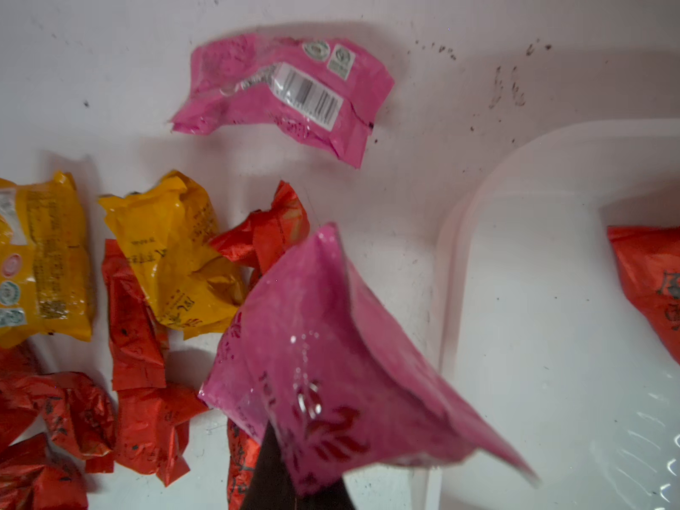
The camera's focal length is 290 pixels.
Operator: What's the camera depth reading for the spot at column 61, row 278 in centimetres?
Robot: around 16.9 centimetres
Operator: How far away does the spot at column 265, row 77 sit from the point where this was shot in centimetres?
Robot: around 13.7 centimetres
Operator: So how far away from us is the spot at column 416, row 51 in this picture in centimetres?
Robot: around 18.1 centimetres
